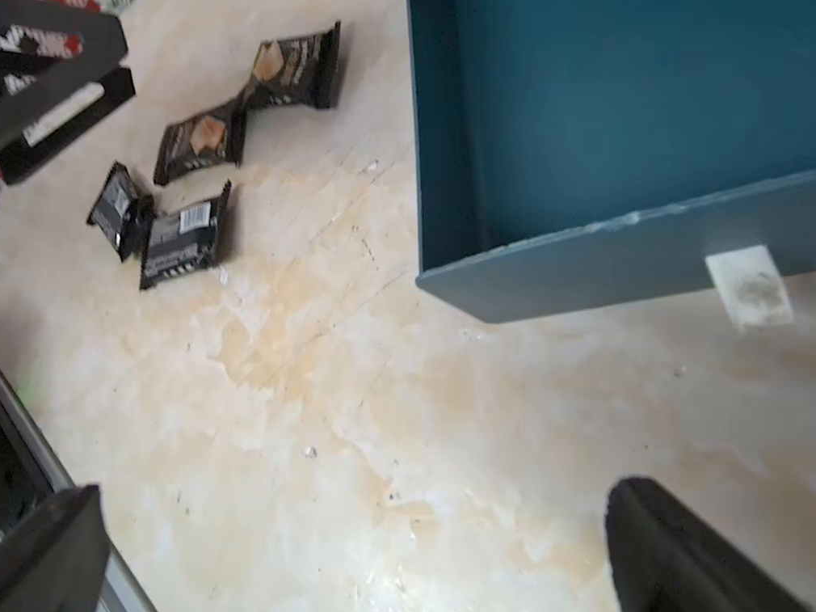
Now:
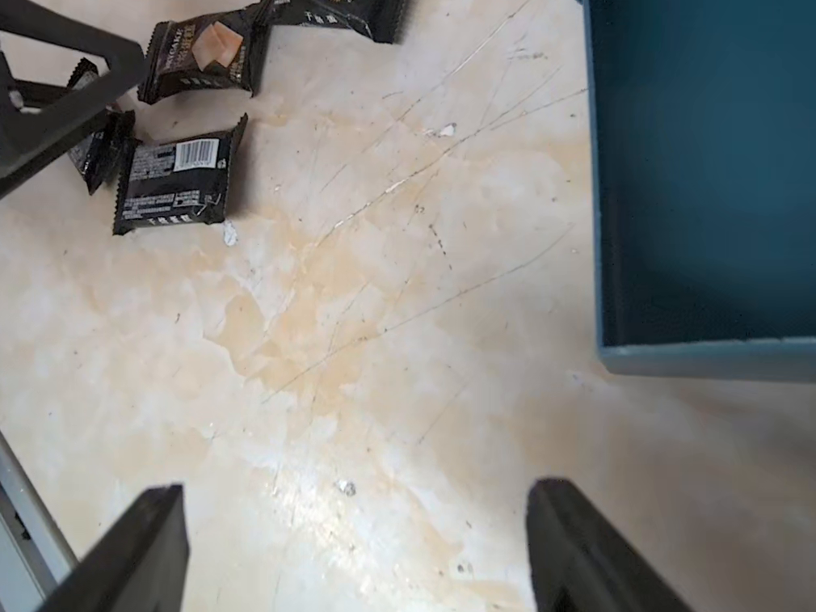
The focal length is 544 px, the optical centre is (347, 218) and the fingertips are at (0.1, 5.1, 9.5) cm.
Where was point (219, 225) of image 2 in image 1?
[215, 269]
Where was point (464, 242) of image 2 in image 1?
[386, 248]
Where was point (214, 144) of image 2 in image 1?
[207, 207]
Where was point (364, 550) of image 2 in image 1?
[324, 498]
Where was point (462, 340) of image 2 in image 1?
[387, 322]
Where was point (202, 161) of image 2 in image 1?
[199, 221]
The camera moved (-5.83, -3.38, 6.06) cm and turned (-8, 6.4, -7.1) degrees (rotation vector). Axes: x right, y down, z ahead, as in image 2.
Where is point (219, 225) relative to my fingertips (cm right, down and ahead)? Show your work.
In image 1: (215, 269)
Lens distortion: small
Without the rotation = (215, 269) rotated by (8, -6.4, 7.1) degrees = (148, 172)
Shift in x = 148 - 219 = -71 px
Pixels from centre = 148 - 347 = -199 px
Depth = (focal length * move right - pixels from centre * move ahead) / shift = (544 * (-5.83) - (-199) * 6.06) / (-71) = (-3171.52 - (-1205.94)) / (-71) = -1965.58 / (-71) = 27.7 cm
Right of the camera = (x - centre x) * depth / focal length = (219 - 347) * 27.7 / 544 = -6.5 cm
Down from the camera = (y - centre y) * depth / focal length = (225 - 218) * 27.7 / 544 = 0.4 cm
From the fingertips = (right, down, depth) - fingertips = (-6.5, 0.4, 27.7) - (0.1, 5.1, 9.5) = (-6.6, -4.7, 18.2) cm
Between the fingers? no
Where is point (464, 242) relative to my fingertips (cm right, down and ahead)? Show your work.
In image 1: (386, 248)
Lens distortion: small
Without the rotation = (386, 248) rotated by (8, -6.4, 7.1) degrees = (326, 173)
Shift in x = 326 - 464 = -138 px
Pixels from centre = 326 - 347 = -21 px
Depth = (focal length * move right - pixels from centre * move ahead) / shift = (544 * (-5.83) - (-21) * 6.06) / (-138) = (-3171.52 - (-127.26)) / (-138) = -3044.26 / (-138) = 22.1 cm
Right of the camera = (x - centre x) * depth / focal length = (464 - 347) * 22.1 / 544 = 4.8 cm
Down from the camera = (y - centre y) * depth / focal length = (242 - 218) * 22.1 / 544 = 1.0 cm
From the fingertips = (right, down, depth) - fingertips = (4.8, 1.0, 22.1) - (0.1, 5.1, 9.5) = (4.7, -4.1, 12.6) cm
Between the fingers? no
